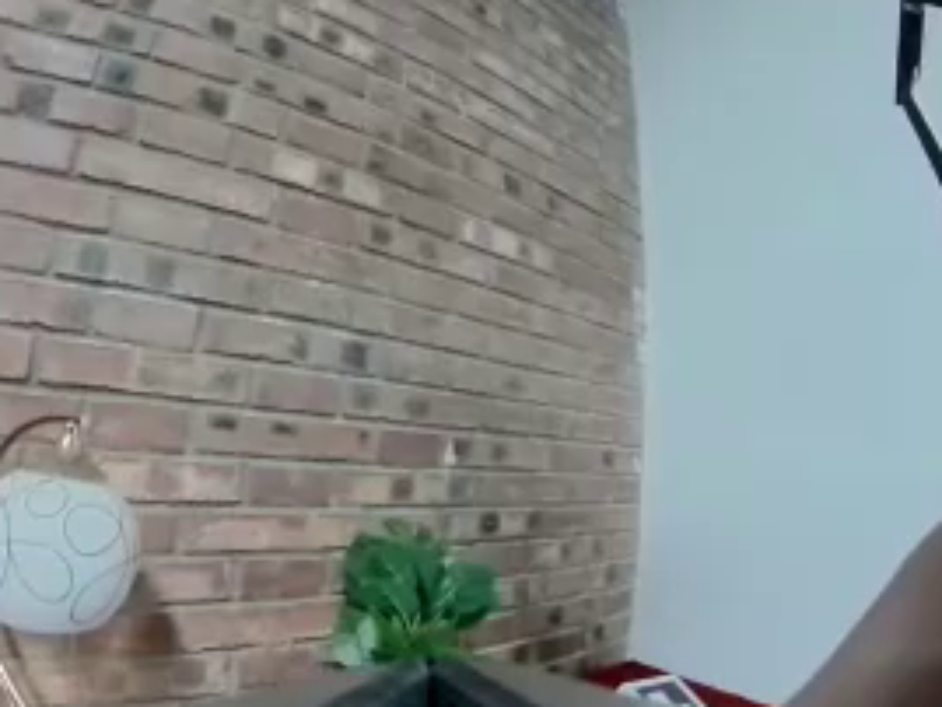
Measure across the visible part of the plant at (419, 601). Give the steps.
Real span ≈ 17.7 cm
Endpoints: (343, 589), (489, 613)
Span in the image = √((489 - 343)² + (613 - 589)²) = 148 px
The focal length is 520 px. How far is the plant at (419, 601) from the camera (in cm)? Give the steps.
Distance from the camera = focal length · real span / span in the image = 520 · 17.7 / 148 = 62.2 cm
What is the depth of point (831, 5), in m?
0.81
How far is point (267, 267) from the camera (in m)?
0.65
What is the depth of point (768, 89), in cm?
93.2
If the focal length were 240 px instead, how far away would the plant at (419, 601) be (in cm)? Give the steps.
Distance from the camera = focal length · real span / span in the image = 240 · 17.7 / 148 = 28.7 cm
